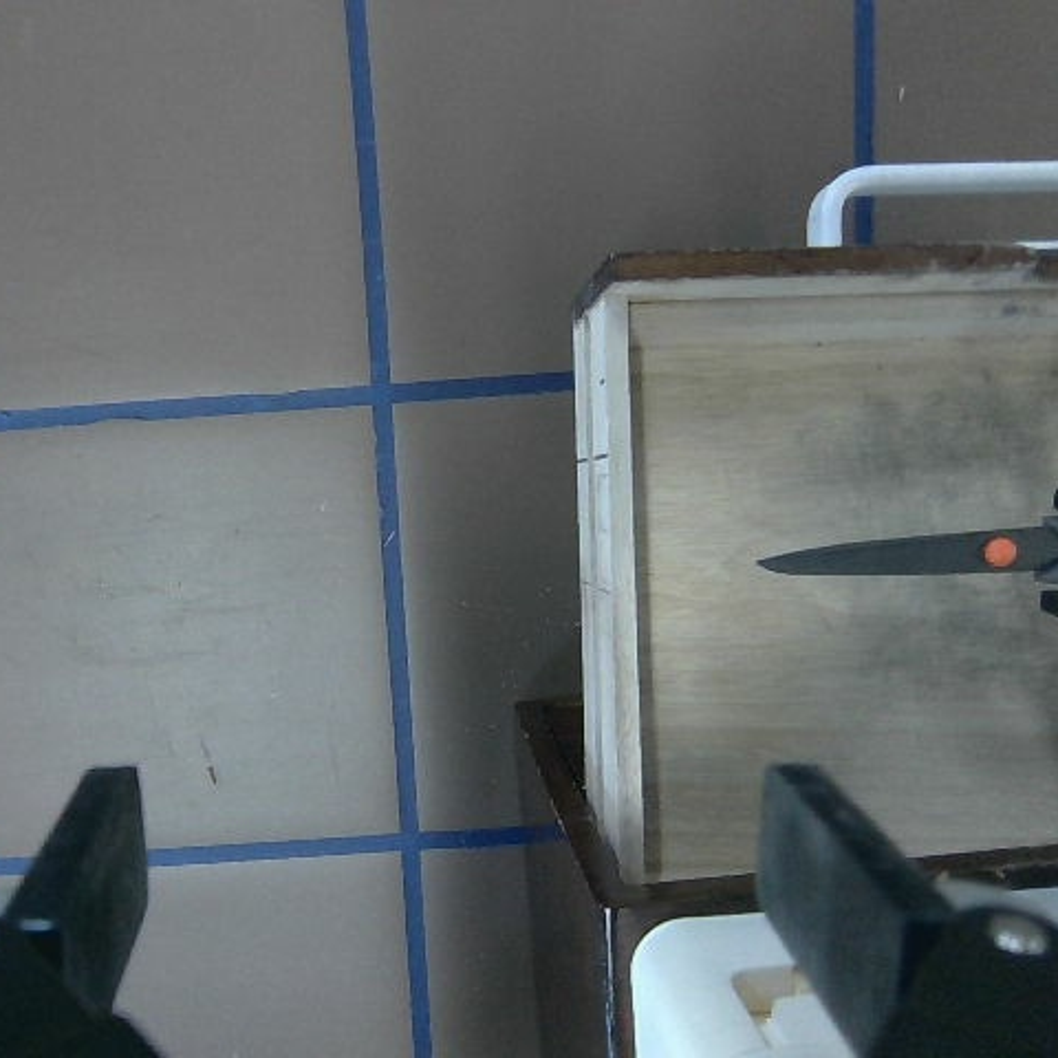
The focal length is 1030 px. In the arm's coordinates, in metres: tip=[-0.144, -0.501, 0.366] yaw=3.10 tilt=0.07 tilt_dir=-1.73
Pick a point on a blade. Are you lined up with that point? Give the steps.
Blade: at (955, 552)
Spot straight below the gripper: (411, 507)
Offset right in the image ≈ 0.195 m
Offset up in the image ≈ -0.003 m
Image right, in the arm's axes = (cos(yaw), sin(yaw)) = (cos(3.10), sin(3.10)) = (-0.999, 0.042)
Image up, in the arm's axes = (-sin(yaw), cos(yaw)) = (-0.042, -0.999)
Move = offset right × image right + offset up × image up = 0.195 × (-0.999, 0.042) + (-0.003) × (-0.042, -0.999) = (-0.195, 0.011) m
Goal = tip + move = (-0.144, -0.501) + (-0.195, 0.011) = (-0.339, -0.490) m
Distance to move = √((-0.195)² + 0.011²) = 0.195 m
Lined up (within 0.02 m)? 0.195 ≥ 0.02, so no
